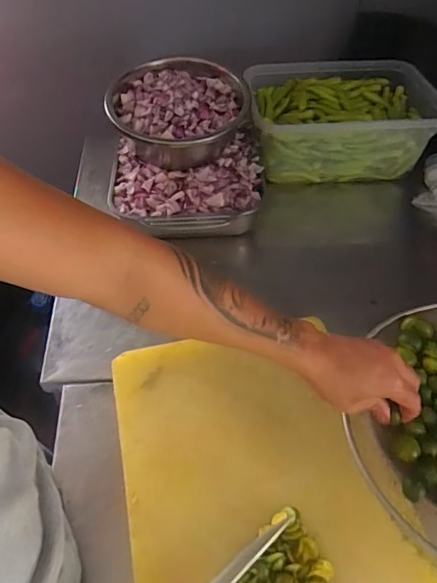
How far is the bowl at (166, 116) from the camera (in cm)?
82.4
